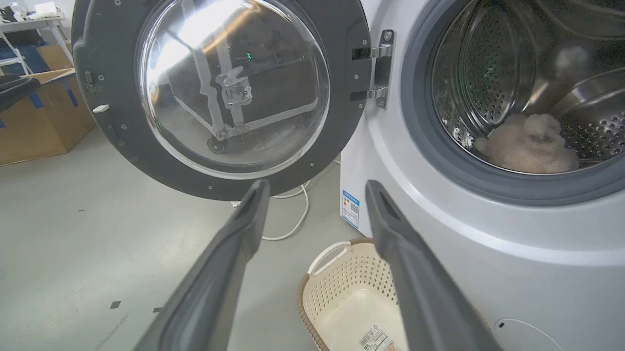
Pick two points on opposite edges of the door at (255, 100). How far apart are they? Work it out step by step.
True span ≈ 45.1 cm
Edges: (85, 100), (364, 100)
Span in the image = 364 − 85 = 279 px
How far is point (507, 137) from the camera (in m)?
0.512
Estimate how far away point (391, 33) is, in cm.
41.3
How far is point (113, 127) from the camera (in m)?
0.366
